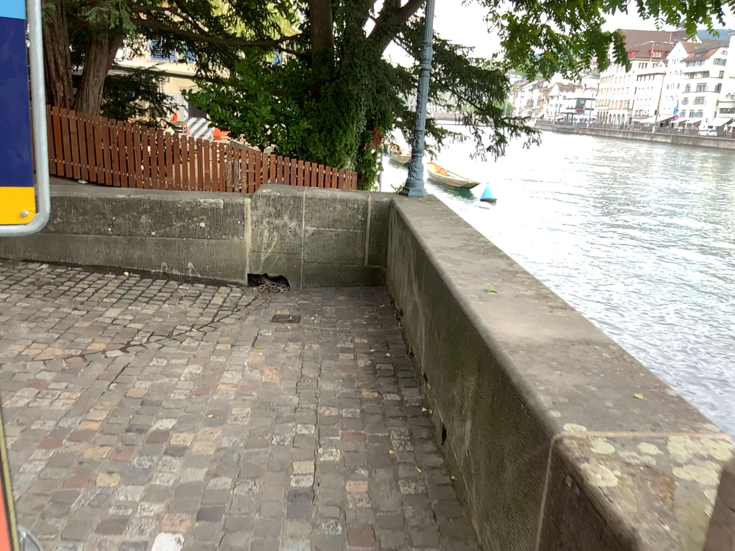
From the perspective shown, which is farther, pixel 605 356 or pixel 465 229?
pixel 465 229

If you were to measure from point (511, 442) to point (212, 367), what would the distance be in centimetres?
209

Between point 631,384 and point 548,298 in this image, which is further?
point 548,298

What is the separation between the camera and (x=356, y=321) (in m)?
4.42

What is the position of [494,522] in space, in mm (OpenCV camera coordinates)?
(396, 738, 1832)

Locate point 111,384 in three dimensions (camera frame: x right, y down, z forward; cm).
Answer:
(-125, 55, 308)

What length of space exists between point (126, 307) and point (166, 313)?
0.30 m

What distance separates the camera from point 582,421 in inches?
58.2

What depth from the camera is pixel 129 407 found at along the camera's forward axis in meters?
2.86

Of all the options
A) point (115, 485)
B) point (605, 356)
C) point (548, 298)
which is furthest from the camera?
point (548, 298)

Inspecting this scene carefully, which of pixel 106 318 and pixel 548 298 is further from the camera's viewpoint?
pixel 106 318

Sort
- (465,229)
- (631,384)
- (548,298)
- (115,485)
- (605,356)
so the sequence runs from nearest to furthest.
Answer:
(631,384)
(605,356)
(115,485)
(548,298)
(465,229)

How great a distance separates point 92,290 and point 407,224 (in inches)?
95.4

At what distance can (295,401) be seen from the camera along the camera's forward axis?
119 inches

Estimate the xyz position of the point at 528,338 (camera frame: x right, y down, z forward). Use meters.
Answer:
(0.55, 0.21, 2.01)

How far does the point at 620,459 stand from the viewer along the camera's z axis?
132 cm

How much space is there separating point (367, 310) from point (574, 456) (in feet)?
11.2

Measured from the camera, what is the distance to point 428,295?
3.19m

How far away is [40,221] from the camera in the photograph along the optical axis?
153cm

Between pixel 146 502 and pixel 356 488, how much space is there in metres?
0.76

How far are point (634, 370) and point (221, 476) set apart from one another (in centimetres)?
153

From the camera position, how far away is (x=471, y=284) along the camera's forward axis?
8.62ft

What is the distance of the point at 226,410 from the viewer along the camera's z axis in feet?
9.50
